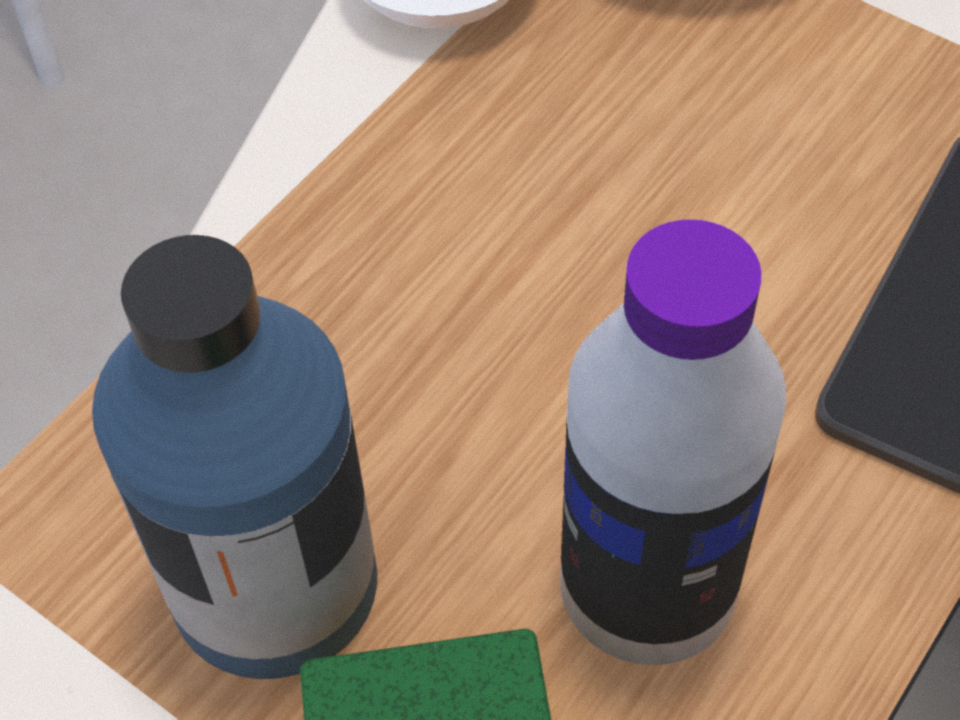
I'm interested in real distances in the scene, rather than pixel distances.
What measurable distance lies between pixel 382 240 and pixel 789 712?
0.707ft

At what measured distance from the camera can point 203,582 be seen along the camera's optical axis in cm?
41.4

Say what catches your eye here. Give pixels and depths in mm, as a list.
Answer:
- bottle [669, 447]: 370 mm

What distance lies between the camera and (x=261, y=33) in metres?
1.940

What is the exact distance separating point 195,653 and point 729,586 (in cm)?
15.9

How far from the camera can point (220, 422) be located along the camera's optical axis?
0.369 m

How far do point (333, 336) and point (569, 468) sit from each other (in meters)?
0.148

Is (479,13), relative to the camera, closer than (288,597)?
No

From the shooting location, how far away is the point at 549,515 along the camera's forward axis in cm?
49.3

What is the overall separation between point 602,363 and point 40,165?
5.135ft

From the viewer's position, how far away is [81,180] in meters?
1.812

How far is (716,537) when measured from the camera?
403 mm

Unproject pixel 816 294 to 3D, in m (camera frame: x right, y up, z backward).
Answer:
(0.115, 0.022, -0.539)

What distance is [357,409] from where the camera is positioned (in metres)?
0.517

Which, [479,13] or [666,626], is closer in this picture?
[666,626]

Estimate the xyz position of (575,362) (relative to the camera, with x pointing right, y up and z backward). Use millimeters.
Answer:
(24, -1, -392)

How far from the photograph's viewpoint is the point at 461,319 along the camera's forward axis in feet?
1.760

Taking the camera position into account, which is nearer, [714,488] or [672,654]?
[714,488]
